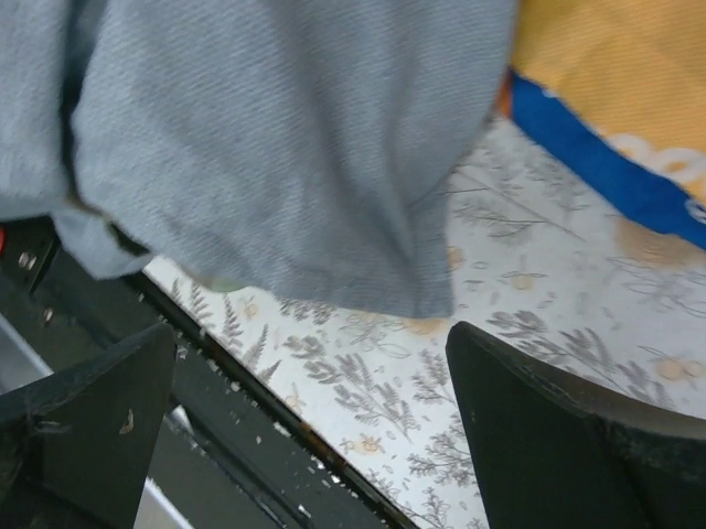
(1) Looking at this photo, is the spot at pixel 202,218 or the spot at pixel 4,324 farther from where the picture was taken?
Solution: The spot at pixel 4,324
(2) How far into the scene is the spot at pixel 642,130, counting from the camera?
Solution: 25.4 centimetres
(3) Please compute the straight-line distance between the spot at pixel 532,228 and the spot at pixel 202,218.
Solution: 19.6 centimetres
(4) Estimate how far the spot at pixel 642,130 lies from the spot at pixel 143,507 in the physical scene.
Solution: 44.2 centimetres
